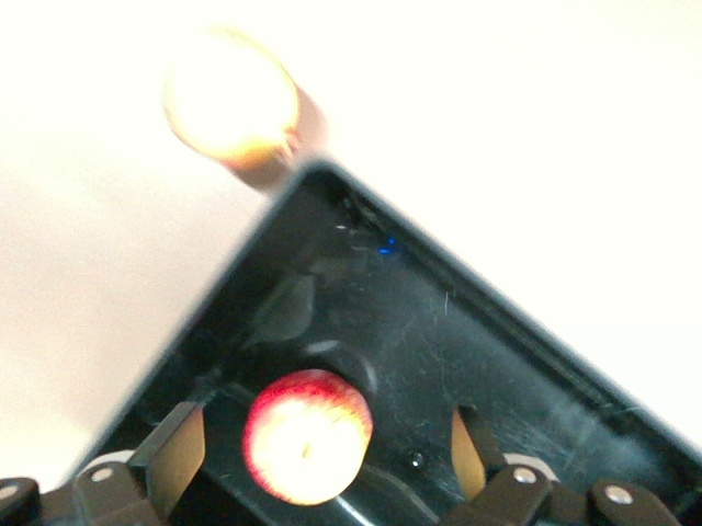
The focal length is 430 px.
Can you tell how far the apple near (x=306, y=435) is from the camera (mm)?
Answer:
From the lens, the apple near (x=306, y=435) is about 227 mm away.
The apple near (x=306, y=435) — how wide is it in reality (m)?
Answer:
The apple near (x=306, y=435) is approximately 0.069 m in width.
